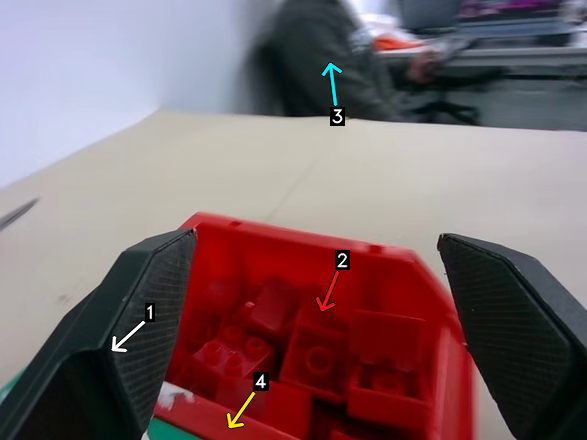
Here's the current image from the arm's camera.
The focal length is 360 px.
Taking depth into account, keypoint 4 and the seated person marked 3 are 89.9 cm apart.
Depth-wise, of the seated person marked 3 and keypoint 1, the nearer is keypoint 1.
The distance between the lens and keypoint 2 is 22.8 cm.
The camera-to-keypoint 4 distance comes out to 15.0 cm.
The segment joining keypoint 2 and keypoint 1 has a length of 18.0 cm.
